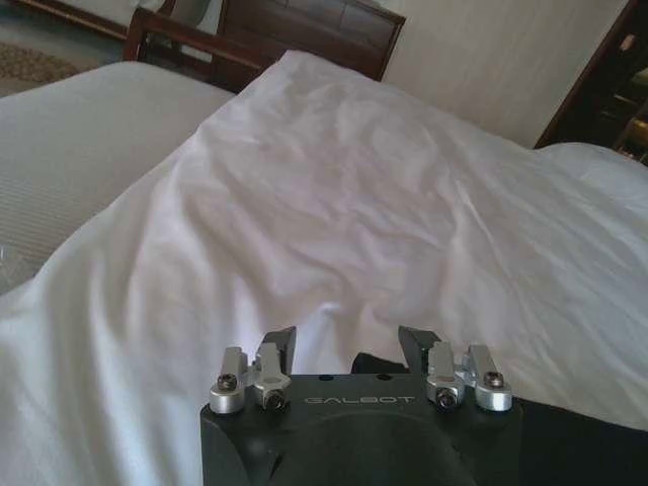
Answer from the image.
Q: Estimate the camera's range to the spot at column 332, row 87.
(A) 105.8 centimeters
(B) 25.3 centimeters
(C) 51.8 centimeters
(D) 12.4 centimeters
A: A
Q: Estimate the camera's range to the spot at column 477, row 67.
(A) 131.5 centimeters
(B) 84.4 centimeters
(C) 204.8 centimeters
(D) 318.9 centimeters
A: D
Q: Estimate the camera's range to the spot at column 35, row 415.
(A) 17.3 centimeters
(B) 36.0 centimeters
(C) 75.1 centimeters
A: A
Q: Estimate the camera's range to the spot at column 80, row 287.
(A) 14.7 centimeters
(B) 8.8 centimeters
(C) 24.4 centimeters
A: C
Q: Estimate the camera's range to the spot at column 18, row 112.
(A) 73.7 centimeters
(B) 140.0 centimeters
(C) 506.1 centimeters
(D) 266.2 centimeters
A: A
